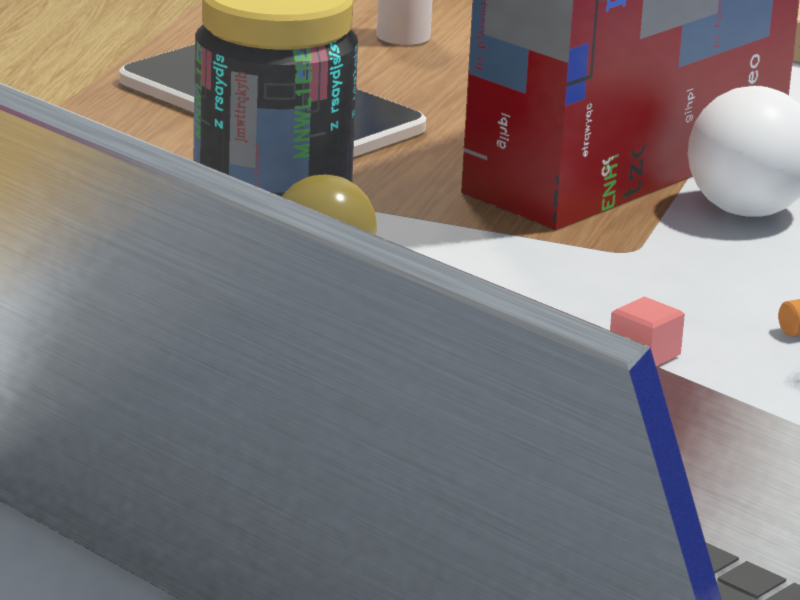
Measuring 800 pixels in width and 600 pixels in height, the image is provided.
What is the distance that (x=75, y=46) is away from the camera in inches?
133.51

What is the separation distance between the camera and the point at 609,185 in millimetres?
1204

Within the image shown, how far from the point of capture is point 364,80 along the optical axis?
1348mm

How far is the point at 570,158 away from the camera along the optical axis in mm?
1177

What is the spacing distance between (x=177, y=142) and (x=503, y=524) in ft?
1.951

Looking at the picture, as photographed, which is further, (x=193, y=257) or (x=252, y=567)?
(x=252, y=567)

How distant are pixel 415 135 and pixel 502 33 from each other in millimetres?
116

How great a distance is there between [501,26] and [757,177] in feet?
0.416

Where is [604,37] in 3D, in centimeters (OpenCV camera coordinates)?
(8.6, -11.1, 116.7)

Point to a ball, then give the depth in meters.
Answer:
[748,151], 1.177 meters

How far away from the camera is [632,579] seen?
2.188 ft

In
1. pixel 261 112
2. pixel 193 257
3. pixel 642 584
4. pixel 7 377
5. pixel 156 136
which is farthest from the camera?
pixel 156 136

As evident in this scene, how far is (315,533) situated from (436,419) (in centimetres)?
11.3

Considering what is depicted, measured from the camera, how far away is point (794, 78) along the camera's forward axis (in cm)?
138.0

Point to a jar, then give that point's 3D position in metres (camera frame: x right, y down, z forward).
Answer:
[275, 90], at (-0.051, -0.086, 1.139)

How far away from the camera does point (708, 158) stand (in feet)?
3.894

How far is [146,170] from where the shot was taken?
0.692 m

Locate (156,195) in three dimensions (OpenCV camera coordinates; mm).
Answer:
(-61, -26, 698)

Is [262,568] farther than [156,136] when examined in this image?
No
